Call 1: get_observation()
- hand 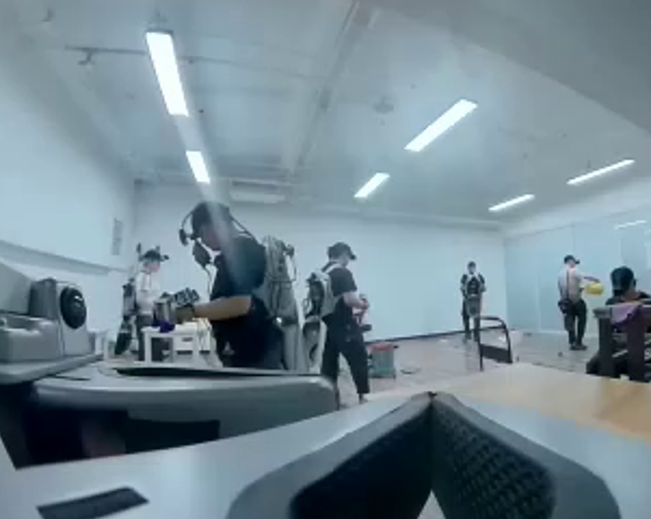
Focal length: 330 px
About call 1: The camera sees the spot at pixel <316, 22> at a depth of 9 feet.
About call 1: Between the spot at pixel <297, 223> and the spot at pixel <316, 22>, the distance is 14 feet.
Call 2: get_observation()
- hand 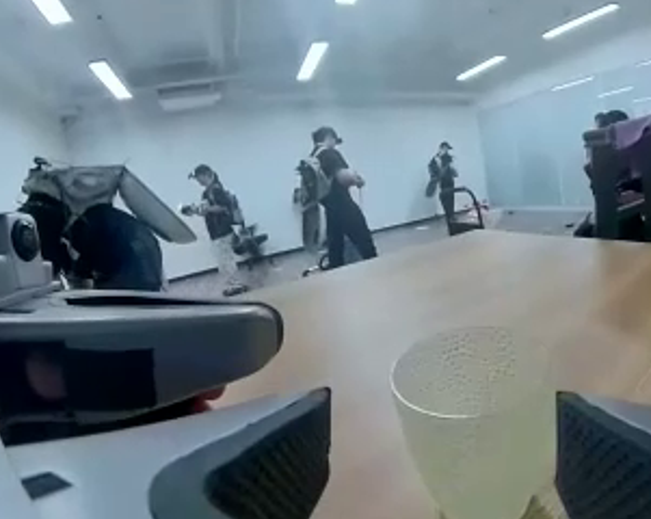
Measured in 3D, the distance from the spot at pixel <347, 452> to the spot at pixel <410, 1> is 17 feet.
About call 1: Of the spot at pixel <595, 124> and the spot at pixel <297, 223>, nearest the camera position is the spot at pixel <595, 124>.
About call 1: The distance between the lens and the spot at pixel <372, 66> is 11 feet.
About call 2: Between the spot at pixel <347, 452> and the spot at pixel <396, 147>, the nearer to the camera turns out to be the spot at pixel <347, 452>.
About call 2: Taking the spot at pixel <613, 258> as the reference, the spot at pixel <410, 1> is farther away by 11 feet.
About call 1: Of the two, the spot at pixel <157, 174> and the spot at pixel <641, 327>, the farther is the spot at pixel <157, 174>.
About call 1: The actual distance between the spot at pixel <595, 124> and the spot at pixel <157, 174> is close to 25 feet.
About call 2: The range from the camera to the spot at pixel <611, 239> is 2 feet.
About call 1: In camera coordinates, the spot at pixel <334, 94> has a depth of 13 feet.
